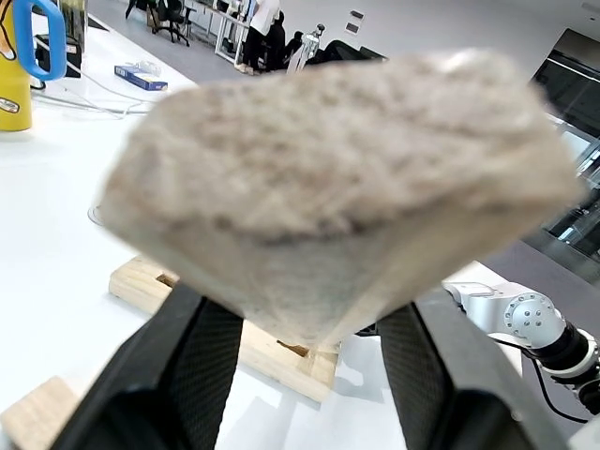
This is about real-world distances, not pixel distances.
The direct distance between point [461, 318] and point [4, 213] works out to 43.9 centimetres.
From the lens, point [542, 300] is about 32.6 centimetres away.
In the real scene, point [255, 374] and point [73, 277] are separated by 20.4 centimetres, point to point.
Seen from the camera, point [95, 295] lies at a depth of 27.5 centimetres.
